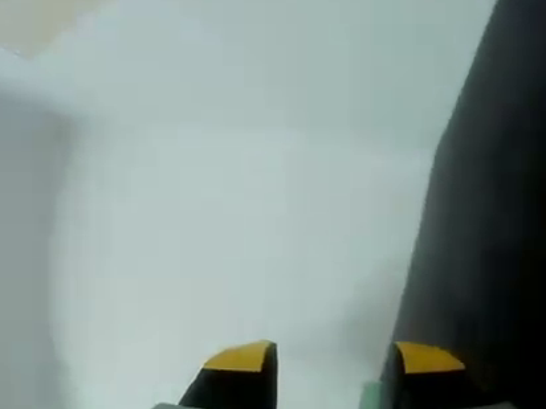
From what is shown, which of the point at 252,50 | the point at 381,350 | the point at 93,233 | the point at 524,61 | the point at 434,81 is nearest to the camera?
the point at 524,61

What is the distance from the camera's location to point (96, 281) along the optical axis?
3.066 feet

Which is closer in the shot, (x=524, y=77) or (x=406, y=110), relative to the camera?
(x=524, y=77)

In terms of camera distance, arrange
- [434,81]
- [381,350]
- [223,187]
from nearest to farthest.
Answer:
[434,81]
[381,350]
[223,187]

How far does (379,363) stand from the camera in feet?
1.734

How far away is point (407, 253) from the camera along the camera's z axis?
1.750 ft

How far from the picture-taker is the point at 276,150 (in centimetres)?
68.1

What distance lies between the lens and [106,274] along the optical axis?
0.904 meters

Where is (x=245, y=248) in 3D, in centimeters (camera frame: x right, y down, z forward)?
(-6.8, 10.6, 67.9)

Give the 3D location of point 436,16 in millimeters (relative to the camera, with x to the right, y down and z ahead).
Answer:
(136, -177, 180)

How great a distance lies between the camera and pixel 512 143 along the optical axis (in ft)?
0.343

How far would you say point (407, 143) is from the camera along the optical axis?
0.531 metres

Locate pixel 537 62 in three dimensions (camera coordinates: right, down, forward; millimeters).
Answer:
(114, -69, 71)

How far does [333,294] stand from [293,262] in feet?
0.380

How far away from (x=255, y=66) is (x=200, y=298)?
59.1 cm

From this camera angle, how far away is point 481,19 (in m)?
0.152

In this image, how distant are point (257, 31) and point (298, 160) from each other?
383 mm

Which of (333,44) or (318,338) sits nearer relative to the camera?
(333,44)

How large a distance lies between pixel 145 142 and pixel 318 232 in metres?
0.661

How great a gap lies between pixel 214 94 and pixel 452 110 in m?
0.433

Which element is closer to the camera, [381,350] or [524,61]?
[524,61]

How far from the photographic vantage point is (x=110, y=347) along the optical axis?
89.0 cm

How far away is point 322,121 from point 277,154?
0.545 feet
